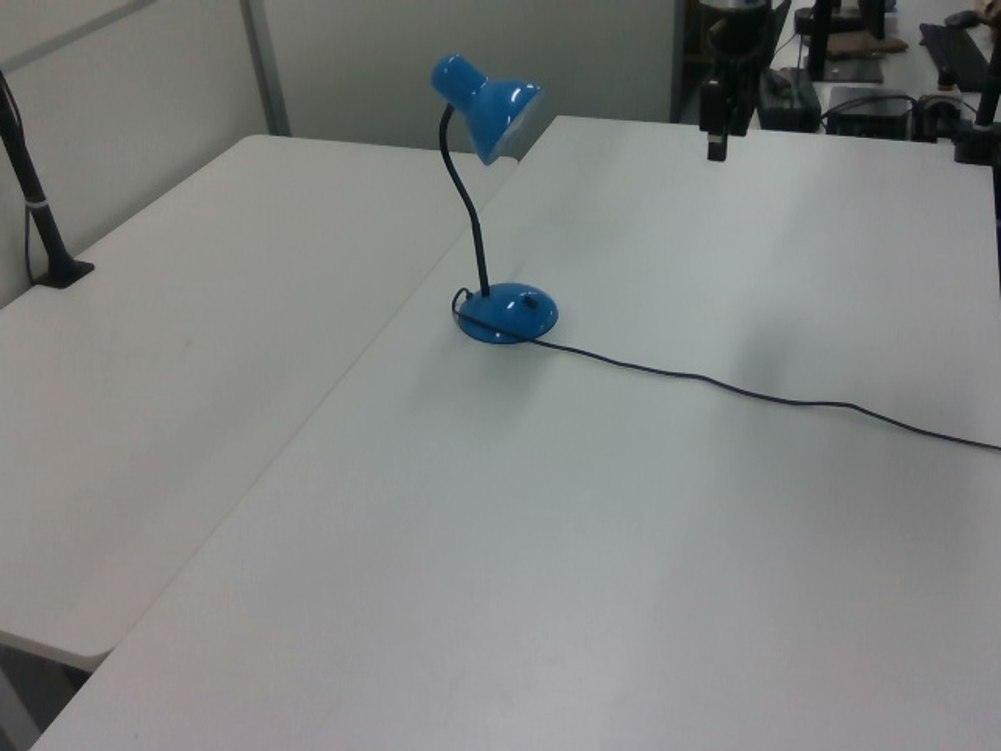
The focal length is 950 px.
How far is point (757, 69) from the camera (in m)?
1.143
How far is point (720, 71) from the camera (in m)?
1.068
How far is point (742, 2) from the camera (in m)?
1.011
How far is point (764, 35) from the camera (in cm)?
105.0
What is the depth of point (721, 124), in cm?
107.5
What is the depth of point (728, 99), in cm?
109.5
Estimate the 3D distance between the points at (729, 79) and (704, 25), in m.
0.064
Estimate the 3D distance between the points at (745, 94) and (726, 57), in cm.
9.4
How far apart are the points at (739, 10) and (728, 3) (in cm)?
1.9
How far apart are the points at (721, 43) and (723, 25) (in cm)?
1.8
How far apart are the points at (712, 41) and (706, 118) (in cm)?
8.2
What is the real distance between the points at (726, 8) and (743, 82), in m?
0.094
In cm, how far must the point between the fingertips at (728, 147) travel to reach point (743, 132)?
3.7
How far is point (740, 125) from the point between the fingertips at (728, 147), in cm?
3.9
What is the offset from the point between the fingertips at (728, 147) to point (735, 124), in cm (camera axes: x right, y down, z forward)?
1.4, -3.3, 1.7
